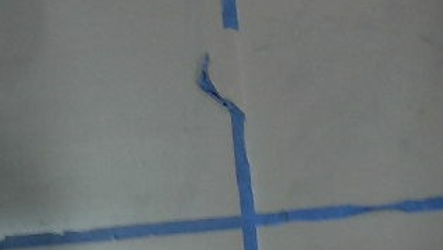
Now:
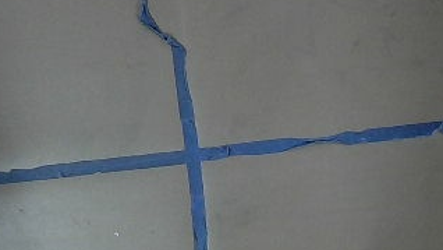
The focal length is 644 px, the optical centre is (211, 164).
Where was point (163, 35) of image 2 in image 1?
[222, 100]
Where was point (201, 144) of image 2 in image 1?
[257, 209]
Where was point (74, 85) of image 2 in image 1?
[130, 149]
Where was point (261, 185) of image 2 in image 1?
out of view
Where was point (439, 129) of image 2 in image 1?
out of view
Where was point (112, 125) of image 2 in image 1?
[167, 188]
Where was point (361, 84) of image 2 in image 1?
[424, 152]
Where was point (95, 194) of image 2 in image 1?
out of view
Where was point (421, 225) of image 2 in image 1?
out of view
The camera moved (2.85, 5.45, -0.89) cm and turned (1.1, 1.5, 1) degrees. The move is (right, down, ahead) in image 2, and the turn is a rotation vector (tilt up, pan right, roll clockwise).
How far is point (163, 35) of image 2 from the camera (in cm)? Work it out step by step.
Match in image 1: (222, 100)
Lens distortion: small
Without the rotation = (222, 100) rotated by (-1.1, -1.5, -1) degrees = (204, 112)
Disparity in y = 112 - 35 = 77 px
Pixels from centre = 112 - 164 = -52 px
Depth = (focal length * move down - pixels from centre * move ahead) / disparity = (644 * 5.45 - (-52) * (-0.89)) / 77 = (3509.8 - 46.28) / 77 = 3463.52 / 77 = 45.0 cm
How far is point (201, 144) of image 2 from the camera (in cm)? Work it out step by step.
Match in image 1: (257, 209)
Lens distortion: small
Without the rotation = (257, 209) rotated by (-1.1, -1.5, -1) degrees = (241, 221)
Disparity in y = 221 - 144 = 77 px
Pixels from centre = 221 - 164 = 57 px
Depth = (focal length * move down - pixels from centre * move ahead) / disparity = (644 * 5.45 - 57 * (-0.89)) / 77 = (3509.8 - (-50.73)) / 77 = 3560.53 / 77 = 46.2 cm
